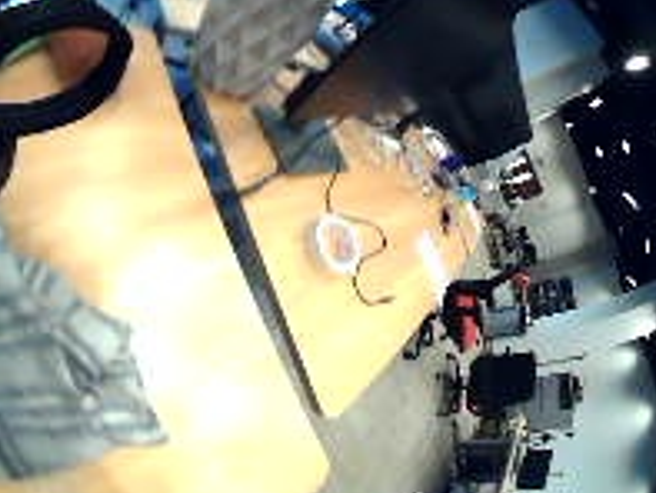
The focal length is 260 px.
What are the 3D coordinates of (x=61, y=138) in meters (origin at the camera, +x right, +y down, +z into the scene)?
(-0.297, -0.141, 0.183)

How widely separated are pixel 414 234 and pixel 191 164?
2.282 feet

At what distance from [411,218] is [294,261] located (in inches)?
21.67

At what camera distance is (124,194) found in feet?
0.732

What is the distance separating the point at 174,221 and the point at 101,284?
0.107 m

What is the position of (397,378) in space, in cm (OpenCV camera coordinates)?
(60.1, 103.4, 192.4)

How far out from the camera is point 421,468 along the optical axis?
5.781 ft

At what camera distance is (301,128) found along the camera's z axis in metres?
0.542

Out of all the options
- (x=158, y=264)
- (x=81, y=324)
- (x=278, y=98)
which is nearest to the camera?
(x=81, y=324)

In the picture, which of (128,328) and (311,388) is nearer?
(128,328)

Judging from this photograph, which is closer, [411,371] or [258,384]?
[258,384]

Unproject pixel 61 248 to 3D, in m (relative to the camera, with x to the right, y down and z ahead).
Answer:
(-0.246, -0.005, 0.159)

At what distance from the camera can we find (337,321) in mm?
450

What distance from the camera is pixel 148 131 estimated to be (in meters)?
0.268

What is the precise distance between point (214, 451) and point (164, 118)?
0.423 metres

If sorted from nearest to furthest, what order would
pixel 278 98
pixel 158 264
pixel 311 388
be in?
pixel 158 264 → pixel 311 388 → pixel 278 98

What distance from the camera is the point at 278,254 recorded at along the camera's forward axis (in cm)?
40.5

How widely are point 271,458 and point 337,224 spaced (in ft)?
1.308

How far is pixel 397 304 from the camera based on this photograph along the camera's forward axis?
61.4 centimetres

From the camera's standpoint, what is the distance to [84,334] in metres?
0.146

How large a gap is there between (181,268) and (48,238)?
0.144 m

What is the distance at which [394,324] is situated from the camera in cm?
57.7

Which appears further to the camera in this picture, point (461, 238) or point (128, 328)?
point (461, 238)
